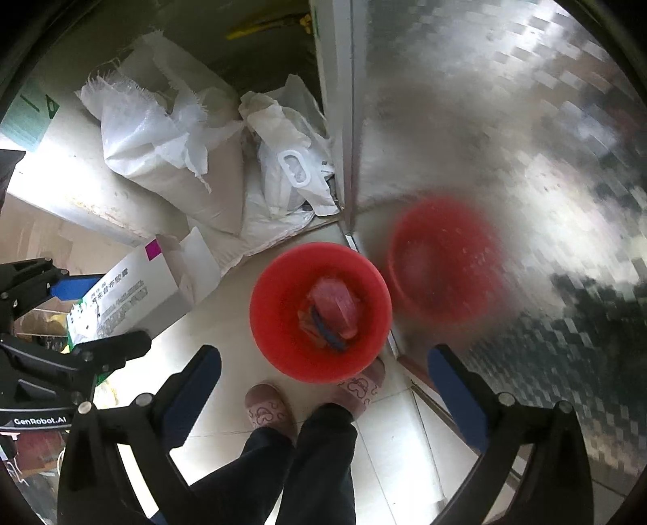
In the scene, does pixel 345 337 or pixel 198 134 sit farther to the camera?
pixel 345 337

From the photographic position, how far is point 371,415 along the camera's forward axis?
54.0 centimetres

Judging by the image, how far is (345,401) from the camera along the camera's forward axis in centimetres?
51.4

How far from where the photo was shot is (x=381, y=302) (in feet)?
1.217

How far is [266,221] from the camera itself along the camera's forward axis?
492 mm

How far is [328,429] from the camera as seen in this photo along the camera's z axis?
43.7cm

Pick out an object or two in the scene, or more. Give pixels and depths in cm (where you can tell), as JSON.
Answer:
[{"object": "shiny metal panel", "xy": [506, 141], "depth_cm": 6.2}, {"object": "clear plastic bottle", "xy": [334, 309]}, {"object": "red bin", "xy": [275, 283], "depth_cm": 42.3}, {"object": "box", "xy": [130, 299], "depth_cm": 11.0}]

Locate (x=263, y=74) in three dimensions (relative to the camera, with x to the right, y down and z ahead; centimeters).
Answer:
(-9.3, -30.5, 27.3)

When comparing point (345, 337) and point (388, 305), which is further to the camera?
point (345, 337)

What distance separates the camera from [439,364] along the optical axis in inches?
3.40

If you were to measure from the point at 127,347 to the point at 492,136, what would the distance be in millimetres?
198

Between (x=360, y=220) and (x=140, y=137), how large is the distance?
1.186ft

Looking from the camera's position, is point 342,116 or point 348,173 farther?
point 348,173

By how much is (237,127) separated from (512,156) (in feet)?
1.166

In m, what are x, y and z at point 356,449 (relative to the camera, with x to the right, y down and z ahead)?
(0.085, 0.456, 0.527)

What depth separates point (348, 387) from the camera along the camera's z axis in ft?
1.731

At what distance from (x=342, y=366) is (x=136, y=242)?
397 mm

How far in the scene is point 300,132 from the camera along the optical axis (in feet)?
1.048
